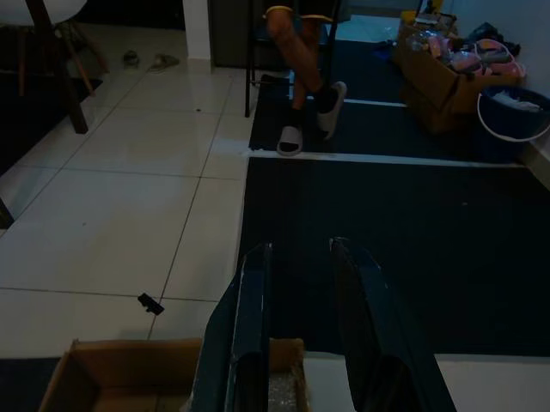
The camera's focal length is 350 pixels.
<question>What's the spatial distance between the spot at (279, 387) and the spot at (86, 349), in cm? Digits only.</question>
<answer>38.5</answer>
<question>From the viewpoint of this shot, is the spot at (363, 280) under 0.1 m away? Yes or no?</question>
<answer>Yes.</answer>
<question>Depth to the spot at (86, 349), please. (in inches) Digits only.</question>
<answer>25.8</answer>
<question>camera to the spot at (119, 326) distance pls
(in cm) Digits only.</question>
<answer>88.4</answer>
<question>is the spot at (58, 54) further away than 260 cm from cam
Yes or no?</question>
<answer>No.</answer>
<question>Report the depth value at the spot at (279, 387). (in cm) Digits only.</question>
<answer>73.3</answer>
